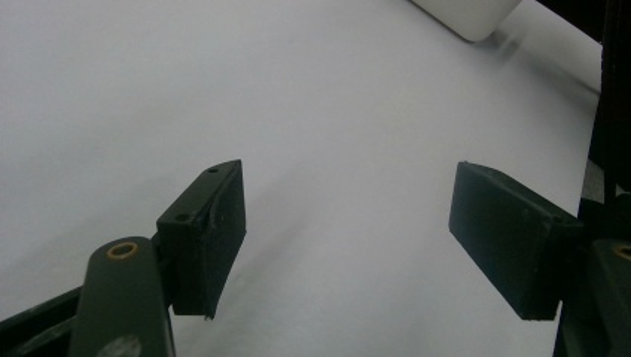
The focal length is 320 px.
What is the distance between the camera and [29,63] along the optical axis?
0.17 m

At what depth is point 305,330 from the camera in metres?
0.14

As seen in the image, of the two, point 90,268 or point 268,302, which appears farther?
point 268,302

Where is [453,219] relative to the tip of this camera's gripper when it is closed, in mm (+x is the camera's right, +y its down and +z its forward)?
(38, 8, 0)

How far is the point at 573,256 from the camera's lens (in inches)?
2.73

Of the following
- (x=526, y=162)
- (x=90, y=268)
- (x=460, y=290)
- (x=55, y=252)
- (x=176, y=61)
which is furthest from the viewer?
(x=526, y=162)

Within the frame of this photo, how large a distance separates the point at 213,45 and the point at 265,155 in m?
0.09

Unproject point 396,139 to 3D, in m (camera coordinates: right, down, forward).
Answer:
(0.057, -0.027, 0.224)

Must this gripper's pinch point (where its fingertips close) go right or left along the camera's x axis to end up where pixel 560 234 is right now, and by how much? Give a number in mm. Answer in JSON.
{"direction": "right", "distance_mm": 42}

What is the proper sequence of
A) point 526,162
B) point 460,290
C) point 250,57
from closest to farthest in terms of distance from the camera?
point 460,290 → point 250,57 → point 526,162

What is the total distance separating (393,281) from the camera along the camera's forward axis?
0.17 meters

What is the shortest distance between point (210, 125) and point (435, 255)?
0.15 metres

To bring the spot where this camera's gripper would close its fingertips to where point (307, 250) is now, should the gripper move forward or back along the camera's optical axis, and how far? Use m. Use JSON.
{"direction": "forward", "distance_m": 0.050}

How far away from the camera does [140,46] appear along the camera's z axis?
19.6cm

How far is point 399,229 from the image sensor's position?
0.19m

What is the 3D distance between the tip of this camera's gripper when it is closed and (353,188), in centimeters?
7.9

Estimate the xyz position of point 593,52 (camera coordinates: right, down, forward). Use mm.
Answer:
(360, -161, 412)

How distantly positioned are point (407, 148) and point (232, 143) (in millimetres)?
117

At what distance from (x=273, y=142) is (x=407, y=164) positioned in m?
0.09

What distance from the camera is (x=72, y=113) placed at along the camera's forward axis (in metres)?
0.16

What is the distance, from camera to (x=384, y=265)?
17.1 centimetres

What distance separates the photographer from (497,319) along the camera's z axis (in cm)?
17.5

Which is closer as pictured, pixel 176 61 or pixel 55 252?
pixel 55 252

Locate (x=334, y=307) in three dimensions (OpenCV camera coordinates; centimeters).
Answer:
(1.0, 6.1, 15.2)

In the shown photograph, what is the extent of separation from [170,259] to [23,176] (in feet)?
0.39

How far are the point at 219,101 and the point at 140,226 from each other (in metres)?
0.09

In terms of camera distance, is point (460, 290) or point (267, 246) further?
point (460, 290)
